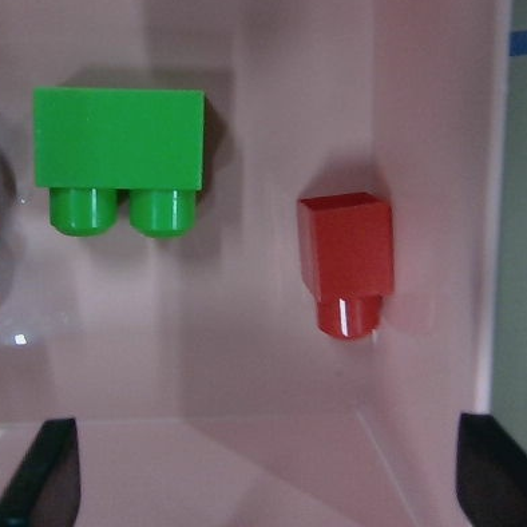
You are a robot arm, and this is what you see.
Considering the gripper fingers open to 5 inches, is the green block at (103, 142) too wide to fit between them?
=> no
Which way should someone move the green block at (103, 142) so it appears centred left-to-right in the photo, with the camera unchanged?
=> right
